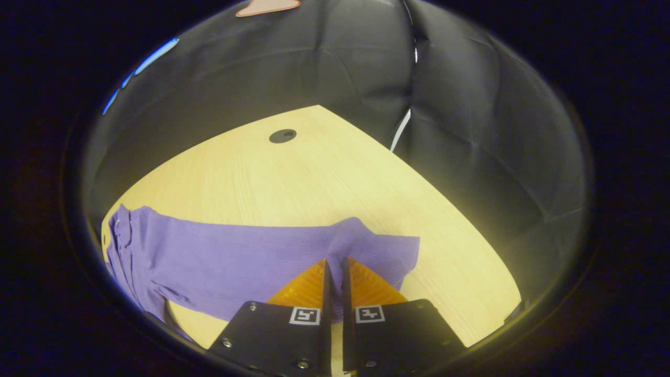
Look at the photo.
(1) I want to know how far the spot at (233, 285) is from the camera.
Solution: Roughly 11.7 centimetres
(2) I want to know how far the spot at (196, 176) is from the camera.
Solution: Roughly 26.3 centimetres
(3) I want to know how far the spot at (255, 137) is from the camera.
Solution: Roughly 33.6 centimetres
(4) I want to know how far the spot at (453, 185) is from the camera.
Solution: Roughly 44.9 centimetres
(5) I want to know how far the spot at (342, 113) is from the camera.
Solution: Roughly 47.4 centimetres
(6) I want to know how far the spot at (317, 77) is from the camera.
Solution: Roughly 36.0 centimetres
